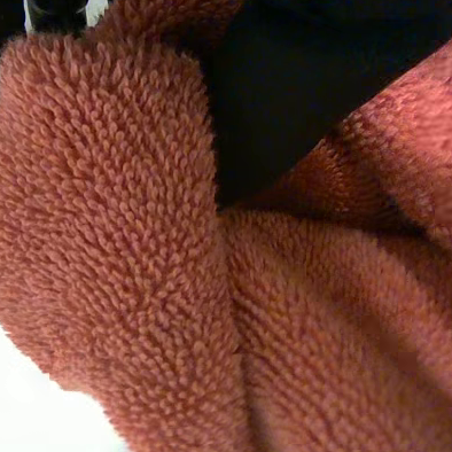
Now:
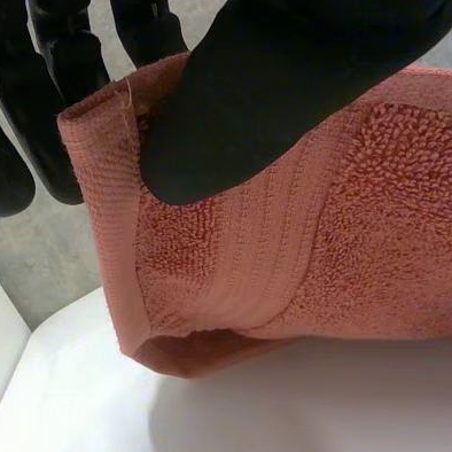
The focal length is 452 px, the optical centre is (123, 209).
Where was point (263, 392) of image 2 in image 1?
out of view
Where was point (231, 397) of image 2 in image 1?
out of view
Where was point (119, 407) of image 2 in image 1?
out of view
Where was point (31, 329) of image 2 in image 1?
out of view
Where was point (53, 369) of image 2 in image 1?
out of view
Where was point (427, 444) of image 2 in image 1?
out of view
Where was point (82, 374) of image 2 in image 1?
out of view
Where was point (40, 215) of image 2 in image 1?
out of view
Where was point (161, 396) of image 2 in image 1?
out of view
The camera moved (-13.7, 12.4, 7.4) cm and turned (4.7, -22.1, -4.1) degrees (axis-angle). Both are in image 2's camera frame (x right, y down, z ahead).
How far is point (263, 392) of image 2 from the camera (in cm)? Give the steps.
Same point in image 1: out of view, so can't triangulate
Depth ≈ 27.2 cm
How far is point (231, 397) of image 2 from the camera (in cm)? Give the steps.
Same point in image 1: out of view, so can't triangulate
Depth ≈ 28.5 cm
